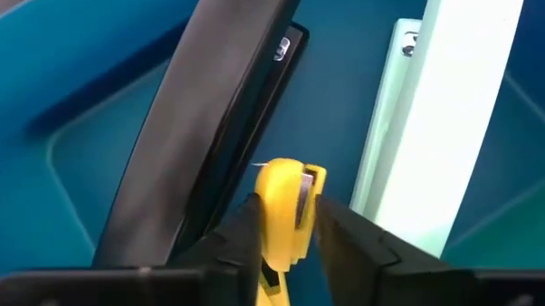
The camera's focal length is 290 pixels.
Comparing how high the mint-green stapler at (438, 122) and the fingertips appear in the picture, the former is higher.
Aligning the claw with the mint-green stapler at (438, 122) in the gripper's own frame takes 54 mm to the right and 30 mm up.
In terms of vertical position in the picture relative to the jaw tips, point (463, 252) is further down.
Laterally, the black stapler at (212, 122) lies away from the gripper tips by 26 mm to the left.
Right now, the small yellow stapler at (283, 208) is 7 mm from the gripper tips.
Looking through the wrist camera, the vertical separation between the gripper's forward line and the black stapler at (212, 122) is 31 mm up.
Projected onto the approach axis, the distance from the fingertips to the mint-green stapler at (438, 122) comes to 5 mm.
